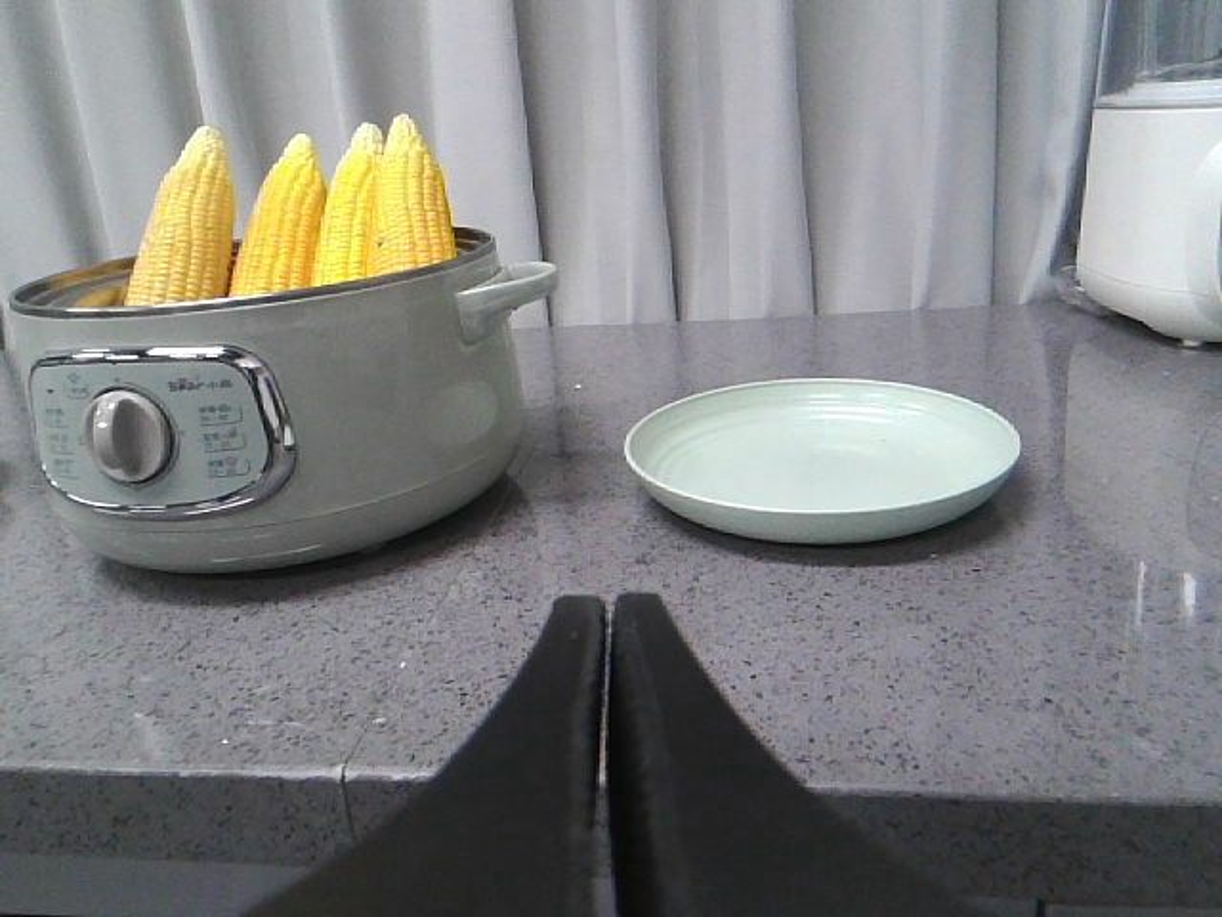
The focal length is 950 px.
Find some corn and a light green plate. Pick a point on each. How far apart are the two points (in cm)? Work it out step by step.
Corn: at (184, 256), depth: about 52.3 cm
Light green plate: at (787, 459), depth: about 52.2 cm
Offset across the image: about 34.9 cm
Depth offset = 52.3 - 52.2 = 0.1 cm
Total distance = sqrt(offset across the image^2 + depth offset^2) = sqrt(34.9^2 + 0.1^2) = 34.9 cm
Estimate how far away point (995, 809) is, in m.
0.283
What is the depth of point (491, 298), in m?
0.448
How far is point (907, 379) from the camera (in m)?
0.666
